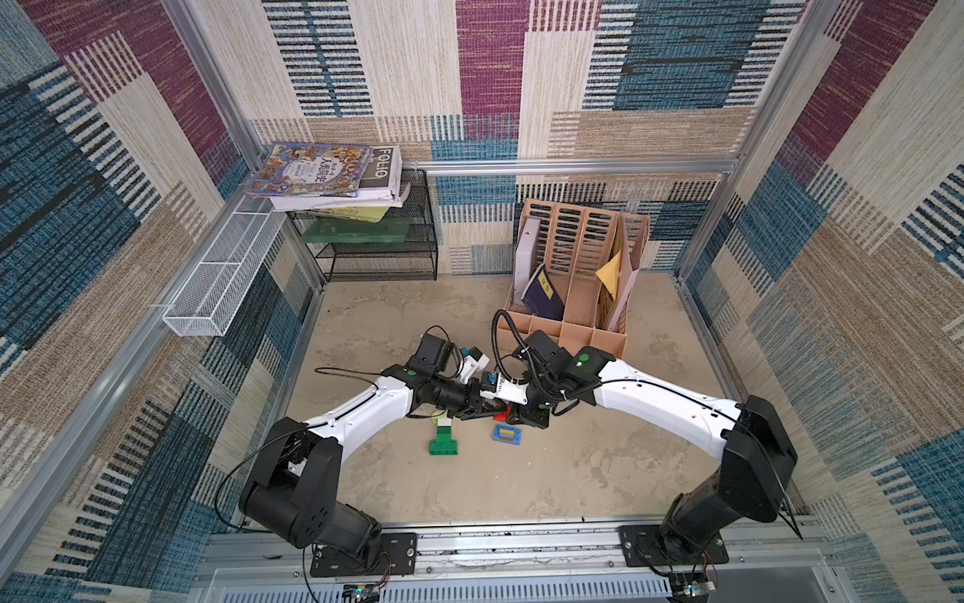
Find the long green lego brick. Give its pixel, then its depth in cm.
(437, 448), 86.5 cm
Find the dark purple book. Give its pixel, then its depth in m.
(541, 296), 1.043 m
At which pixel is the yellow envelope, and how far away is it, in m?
(609, 274), 0.879 m
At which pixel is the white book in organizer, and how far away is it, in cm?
(527, 249), 99.7 cm
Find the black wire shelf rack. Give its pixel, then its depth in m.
(348, 247), 1.169 m
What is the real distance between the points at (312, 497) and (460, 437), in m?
0.50
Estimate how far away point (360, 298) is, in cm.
117.9
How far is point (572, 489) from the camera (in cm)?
82.7
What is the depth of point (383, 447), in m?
0.89
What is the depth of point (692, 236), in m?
1.16
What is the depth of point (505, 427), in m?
0.80
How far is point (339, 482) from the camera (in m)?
0.47
